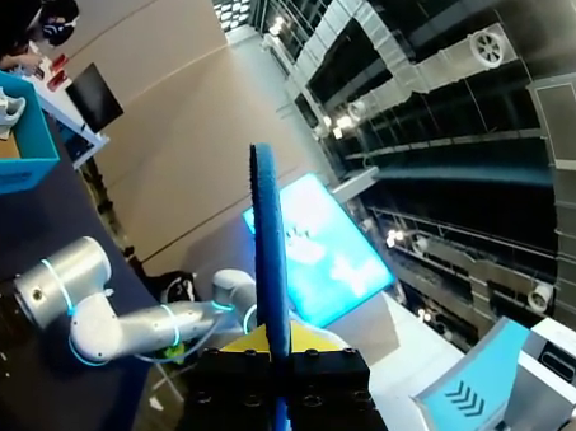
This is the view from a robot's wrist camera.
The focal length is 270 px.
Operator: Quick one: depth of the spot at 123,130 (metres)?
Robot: About 2.14 m.
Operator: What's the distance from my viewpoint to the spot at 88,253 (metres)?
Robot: 0.37 m or so.
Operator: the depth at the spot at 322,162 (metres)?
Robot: About 7.31 m.
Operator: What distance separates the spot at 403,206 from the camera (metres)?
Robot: 6.19 m, roughly.
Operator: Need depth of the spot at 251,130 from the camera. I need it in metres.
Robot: Around 2.30 m.
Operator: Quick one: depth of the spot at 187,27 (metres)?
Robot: 1.90 m from the camera.
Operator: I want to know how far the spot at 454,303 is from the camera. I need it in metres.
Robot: It's roughly 5.73 m from the lens.
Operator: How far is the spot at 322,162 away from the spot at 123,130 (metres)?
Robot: approx 5.79 m
